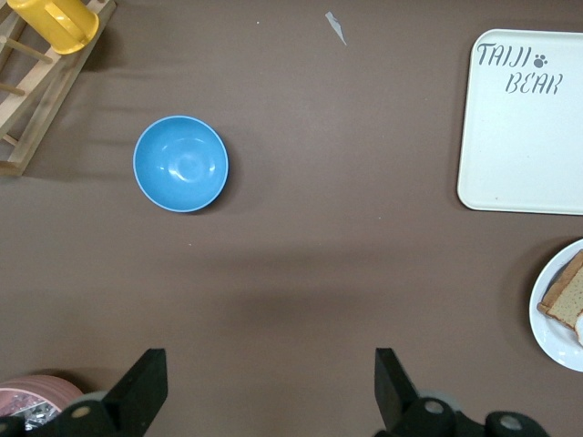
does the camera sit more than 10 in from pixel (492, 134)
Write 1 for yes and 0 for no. 1
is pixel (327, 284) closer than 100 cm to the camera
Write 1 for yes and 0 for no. 1
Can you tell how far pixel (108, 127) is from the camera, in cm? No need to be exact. Approximately 53 cm.
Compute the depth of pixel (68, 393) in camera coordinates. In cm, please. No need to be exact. Approximately 53 cm.
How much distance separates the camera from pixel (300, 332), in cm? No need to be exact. Approximately 57 cm.
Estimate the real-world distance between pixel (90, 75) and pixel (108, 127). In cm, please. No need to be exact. Approximately 8 cm.
